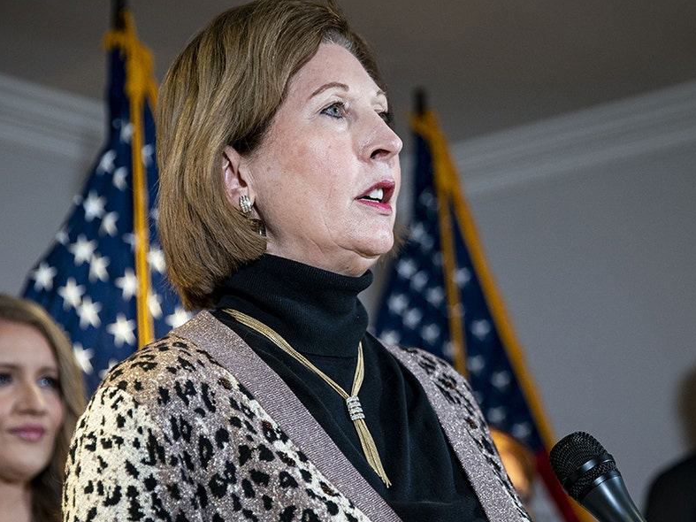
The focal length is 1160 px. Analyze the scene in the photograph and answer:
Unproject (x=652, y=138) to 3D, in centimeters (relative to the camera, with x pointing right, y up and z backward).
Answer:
(132, 53, -502)

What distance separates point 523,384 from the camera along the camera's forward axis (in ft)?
15.0

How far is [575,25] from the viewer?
4.14 metres

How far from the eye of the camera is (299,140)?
1.32 metres

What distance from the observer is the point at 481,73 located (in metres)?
4.55

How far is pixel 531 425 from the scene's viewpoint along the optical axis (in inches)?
180

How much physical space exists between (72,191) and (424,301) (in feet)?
4.83

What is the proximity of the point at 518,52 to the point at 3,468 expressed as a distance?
254 cm

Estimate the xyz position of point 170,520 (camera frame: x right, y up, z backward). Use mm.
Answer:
(-160, -233, -1043)

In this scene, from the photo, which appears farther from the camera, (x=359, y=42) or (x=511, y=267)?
(x=511, y=267)

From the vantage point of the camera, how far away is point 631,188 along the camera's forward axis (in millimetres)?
5091

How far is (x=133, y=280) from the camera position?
343cm

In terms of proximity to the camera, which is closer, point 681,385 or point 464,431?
point 464,431

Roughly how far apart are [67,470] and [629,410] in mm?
4177

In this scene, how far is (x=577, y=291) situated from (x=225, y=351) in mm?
4205

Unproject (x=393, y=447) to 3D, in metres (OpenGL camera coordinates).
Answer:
(0.05, -0.20, -1.27)

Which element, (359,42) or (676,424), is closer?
(359,42)

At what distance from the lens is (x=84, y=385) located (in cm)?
302

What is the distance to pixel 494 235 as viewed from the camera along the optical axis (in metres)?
5.56

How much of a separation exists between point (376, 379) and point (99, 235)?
2.26 m

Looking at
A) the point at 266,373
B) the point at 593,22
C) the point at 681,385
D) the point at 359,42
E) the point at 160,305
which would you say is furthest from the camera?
the point at 681,385

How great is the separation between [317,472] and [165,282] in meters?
0.61

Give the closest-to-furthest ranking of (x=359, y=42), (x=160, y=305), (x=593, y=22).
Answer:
(x=359, y=42) → (x=160, y=305) → (x=593, y=22)
